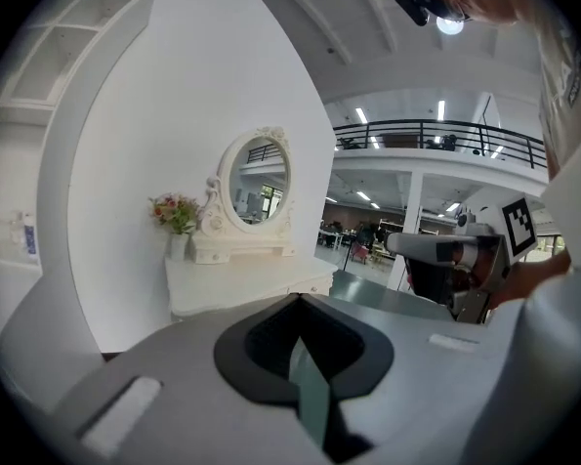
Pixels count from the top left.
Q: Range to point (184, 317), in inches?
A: Approximately 13.3 inches.
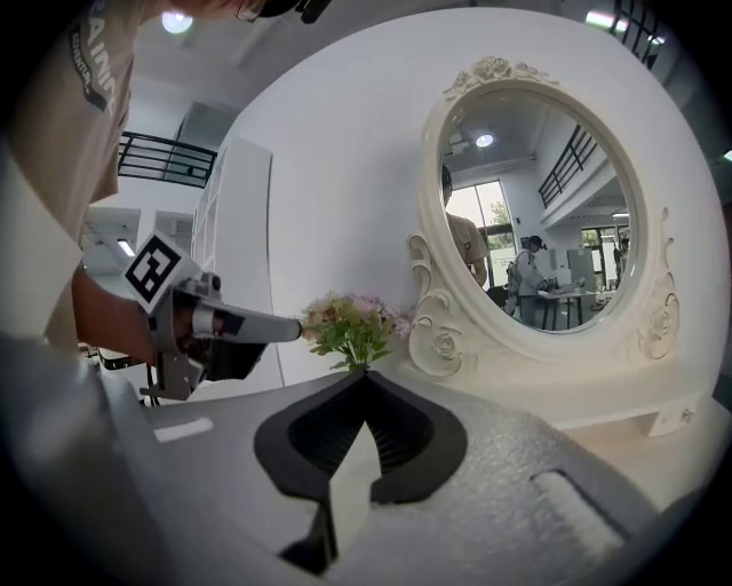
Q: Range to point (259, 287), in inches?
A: Approximately 28.4 inches.
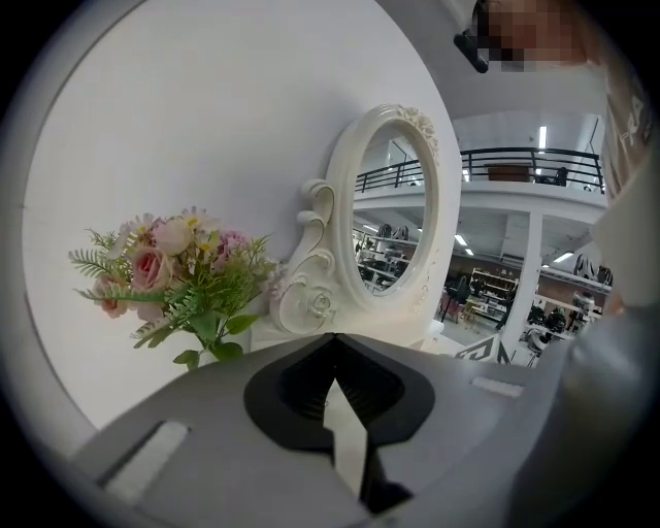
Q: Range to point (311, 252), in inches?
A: Approximately 11.4 inches.
